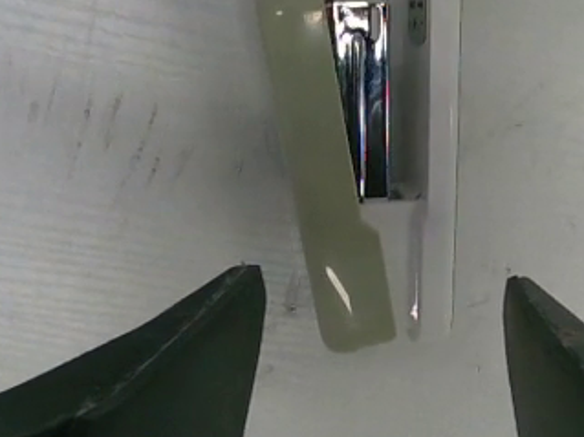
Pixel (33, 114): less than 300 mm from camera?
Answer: Yes
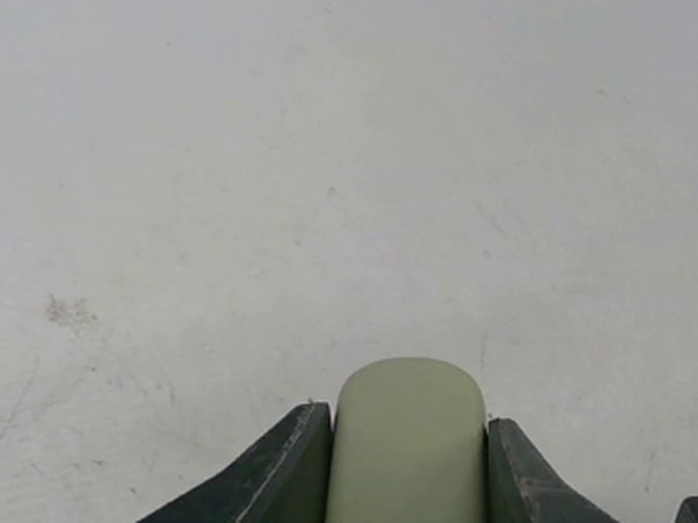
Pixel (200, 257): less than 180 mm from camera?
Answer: No
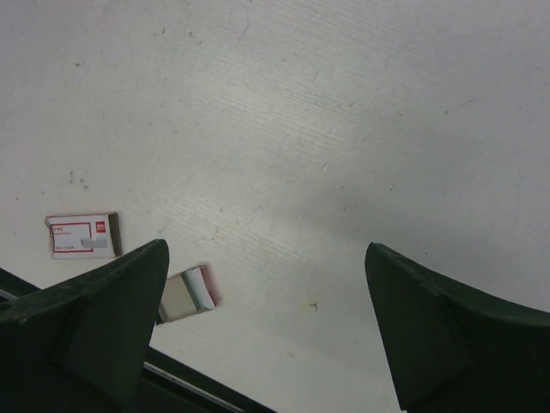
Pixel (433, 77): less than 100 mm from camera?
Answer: No
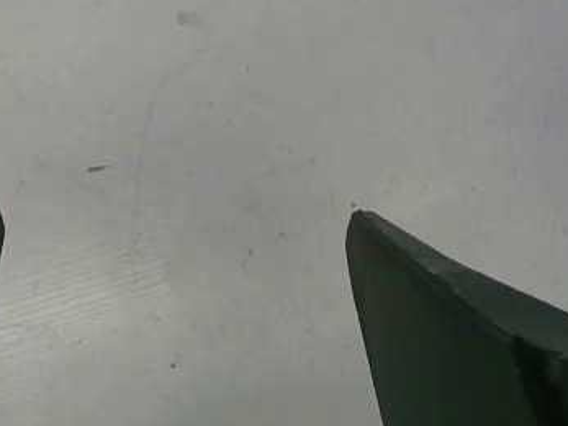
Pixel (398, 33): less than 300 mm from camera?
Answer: No
